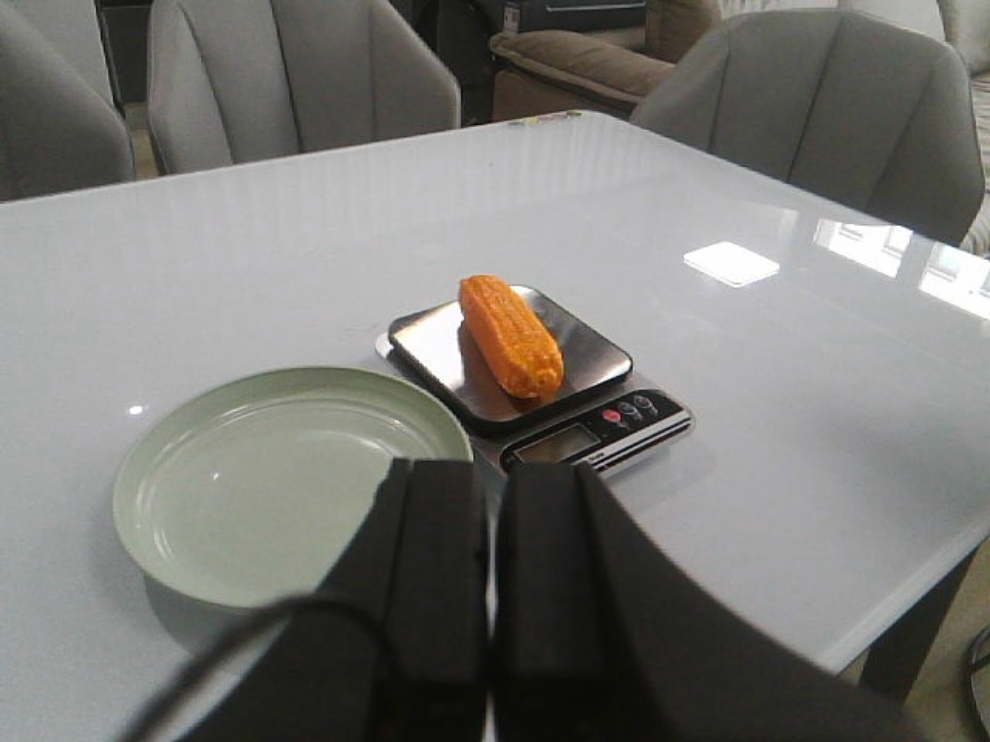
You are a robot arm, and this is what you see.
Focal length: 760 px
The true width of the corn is 4.3 cm.
